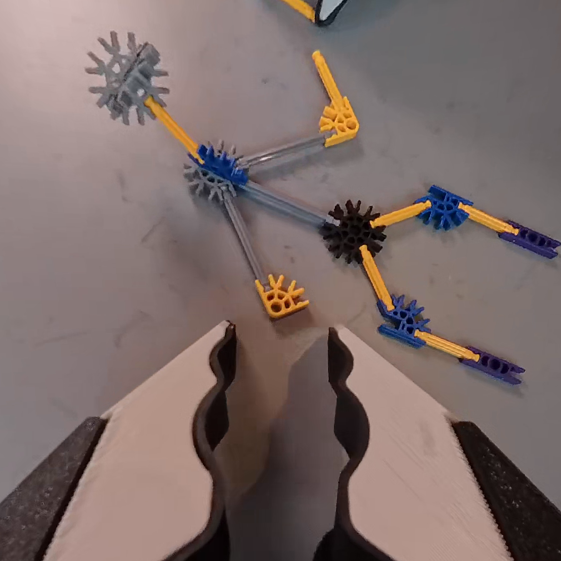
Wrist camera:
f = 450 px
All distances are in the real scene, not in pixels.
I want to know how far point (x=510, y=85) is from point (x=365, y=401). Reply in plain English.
The segment joining point (x=510, y=85) and point (x=365, y=401) has a length of 16.7 centimeters.
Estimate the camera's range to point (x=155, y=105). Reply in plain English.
The distance between the lens and point (x=155, y=105) is 15.0 centimeters.
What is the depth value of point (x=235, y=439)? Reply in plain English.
Measured from the camera, point (x=235, y=439) is 14.2 centimeters away.
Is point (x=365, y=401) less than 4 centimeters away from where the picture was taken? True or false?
False
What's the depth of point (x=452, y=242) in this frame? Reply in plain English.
The camera's distance to point (x=452, y=242) comes out to 17.6 centimeters.
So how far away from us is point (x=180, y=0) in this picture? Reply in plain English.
The distance between the lens and point (x=180, y=0) is 19.9 centimeters.
